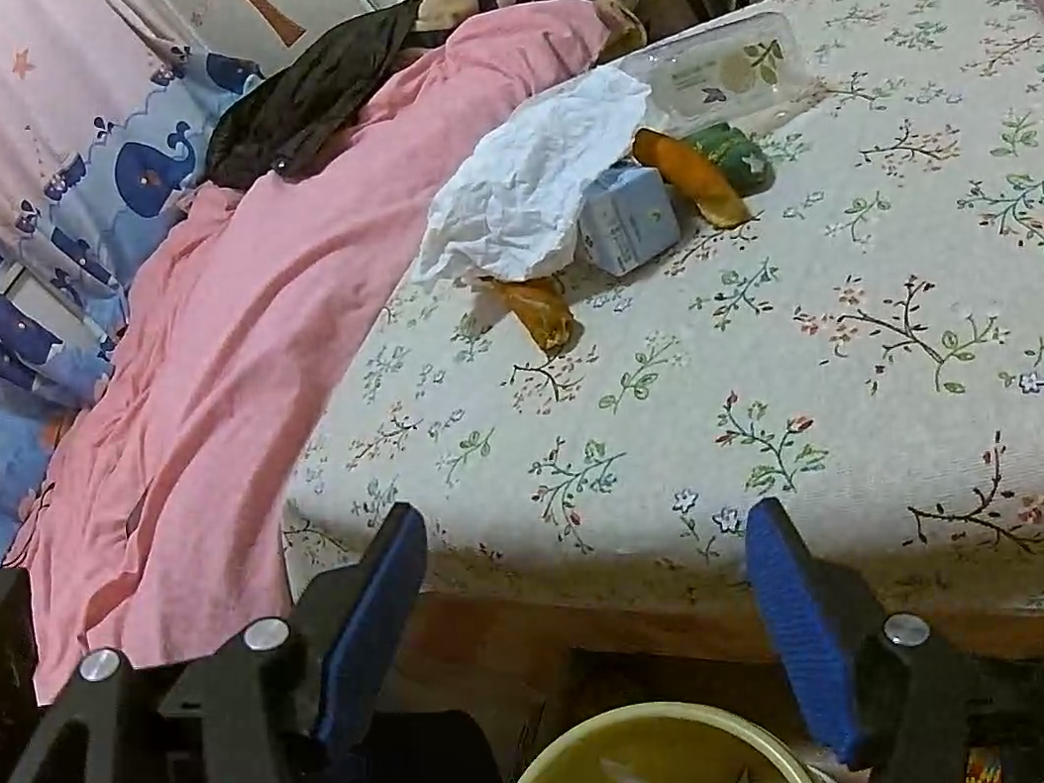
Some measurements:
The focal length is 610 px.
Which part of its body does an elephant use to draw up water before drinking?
An elephant uses its trunk to draw up water.
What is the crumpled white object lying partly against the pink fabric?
It appears to be a crumpled sheet of tissue or paper.
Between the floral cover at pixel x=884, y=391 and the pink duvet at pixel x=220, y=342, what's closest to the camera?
The floral cover is nearer the lens.
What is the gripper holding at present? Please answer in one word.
Nothing
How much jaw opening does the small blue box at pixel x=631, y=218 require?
I'd estimate 52 mm.
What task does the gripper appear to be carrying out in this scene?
Clearing rubbish off a bed
